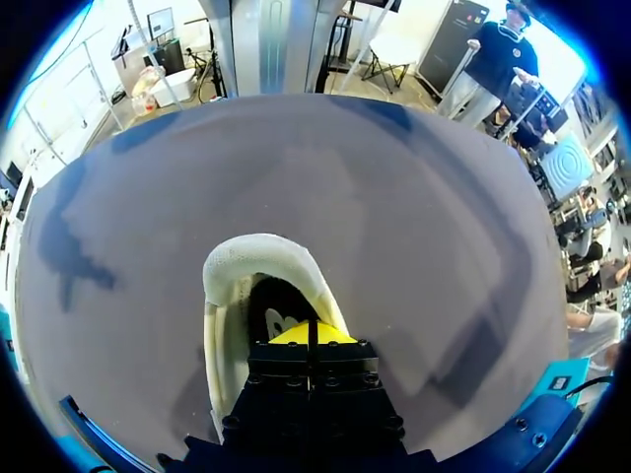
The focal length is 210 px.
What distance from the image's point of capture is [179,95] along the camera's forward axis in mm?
1235

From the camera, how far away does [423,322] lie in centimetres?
18.2

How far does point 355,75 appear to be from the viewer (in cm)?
176.6

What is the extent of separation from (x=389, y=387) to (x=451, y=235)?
0.634ft

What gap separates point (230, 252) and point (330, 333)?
0.07m

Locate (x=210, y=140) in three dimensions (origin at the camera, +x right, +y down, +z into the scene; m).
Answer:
(-0.137, -0.134, 0.229)

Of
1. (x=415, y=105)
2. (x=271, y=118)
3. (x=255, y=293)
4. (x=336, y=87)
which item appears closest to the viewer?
(x=255, y=293)

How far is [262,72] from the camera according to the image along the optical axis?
432 millimetres

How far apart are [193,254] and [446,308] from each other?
271 mm

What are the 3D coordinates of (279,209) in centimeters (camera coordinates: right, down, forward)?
(-3.5, -3.2, 20.5)

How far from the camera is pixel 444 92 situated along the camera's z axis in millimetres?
1716

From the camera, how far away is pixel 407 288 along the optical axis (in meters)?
0.19

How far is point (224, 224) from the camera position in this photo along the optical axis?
0.19 meters

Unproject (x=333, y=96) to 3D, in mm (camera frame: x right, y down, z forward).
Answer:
(34, -248, 293)

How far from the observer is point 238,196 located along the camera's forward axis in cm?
20.5

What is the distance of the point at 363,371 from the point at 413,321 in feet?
0.46

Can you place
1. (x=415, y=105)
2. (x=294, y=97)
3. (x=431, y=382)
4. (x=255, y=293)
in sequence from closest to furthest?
(x=255, y=293)
(x=431, y=382)
(x=294, y=97)
(x=415, y=105)

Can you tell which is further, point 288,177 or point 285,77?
point 285,77

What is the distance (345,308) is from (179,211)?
0.20 metres

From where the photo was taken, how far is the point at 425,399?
151mm

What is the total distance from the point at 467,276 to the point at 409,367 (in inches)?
5.30

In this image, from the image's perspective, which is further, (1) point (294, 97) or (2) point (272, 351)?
(1) point (294, 97)

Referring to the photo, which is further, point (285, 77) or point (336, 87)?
point (336, 87)
